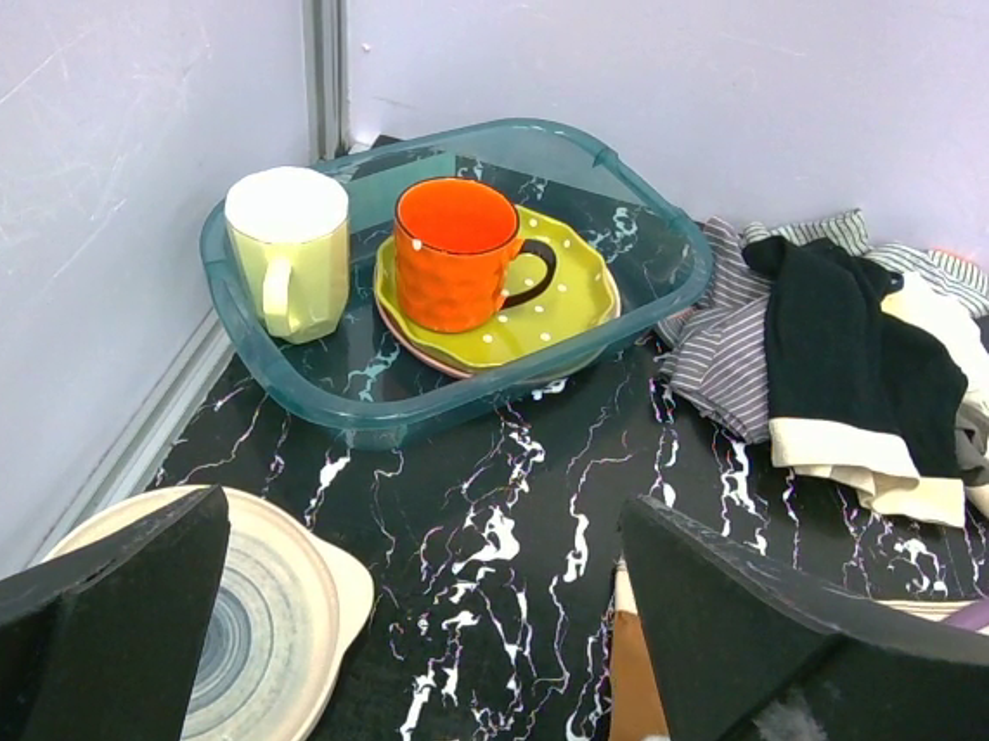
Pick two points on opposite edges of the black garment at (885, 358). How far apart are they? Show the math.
True size ≈ 14.9 cm
Endpoints: (765, 353), (952, 361)
Apparent size = √((952 − 765)² + (361 − 353)²) = 187 px
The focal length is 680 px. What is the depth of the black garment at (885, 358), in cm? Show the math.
Distance = focal length × true size / apparent size = 680 × 14.9 / 187 = 54.2 cm
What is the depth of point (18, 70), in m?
0.325
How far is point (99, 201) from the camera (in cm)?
40.9
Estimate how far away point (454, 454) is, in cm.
49.2
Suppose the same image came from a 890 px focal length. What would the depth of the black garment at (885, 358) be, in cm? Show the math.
Distance = focal length × true size / apparent size = 890 × 14.9 / 187 = 70.9 cm
